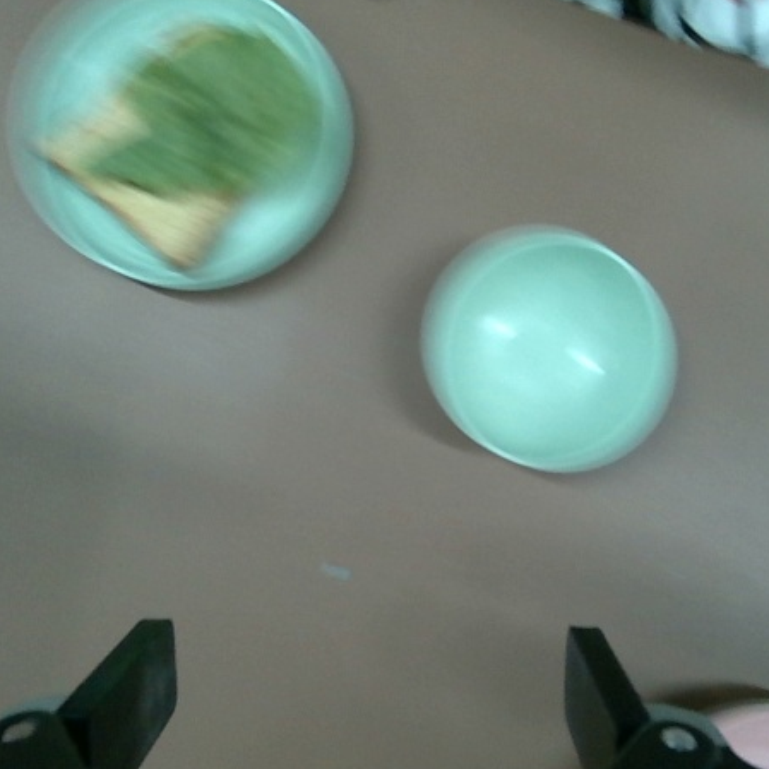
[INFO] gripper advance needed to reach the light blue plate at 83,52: 28.8 cm
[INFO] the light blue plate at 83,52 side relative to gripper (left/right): Left
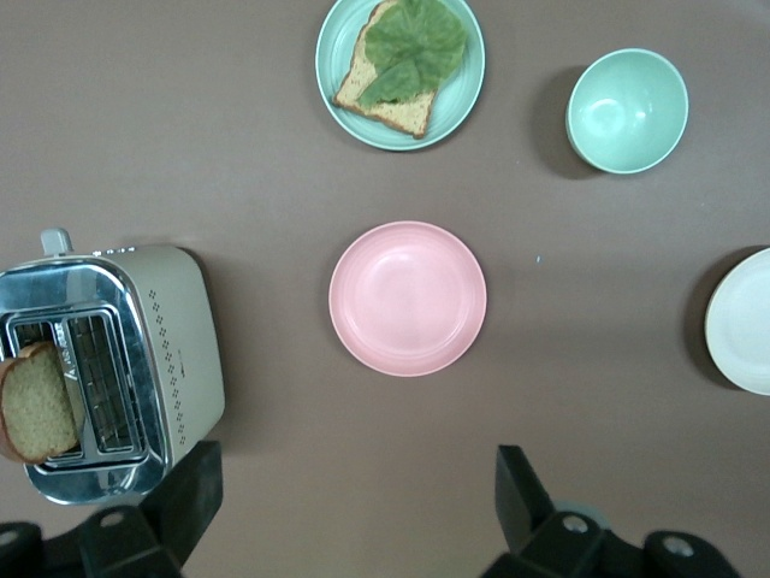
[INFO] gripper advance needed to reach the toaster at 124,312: 27.8 cm
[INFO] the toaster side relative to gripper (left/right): Left
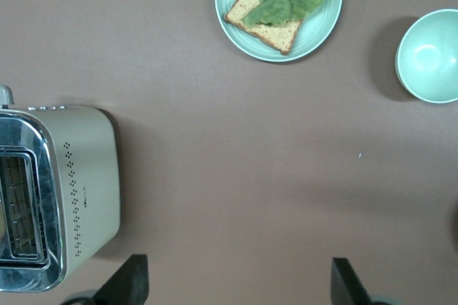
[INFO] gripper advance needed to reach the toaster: 24.0 cm
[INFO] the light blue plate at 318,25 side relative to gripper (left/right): Right
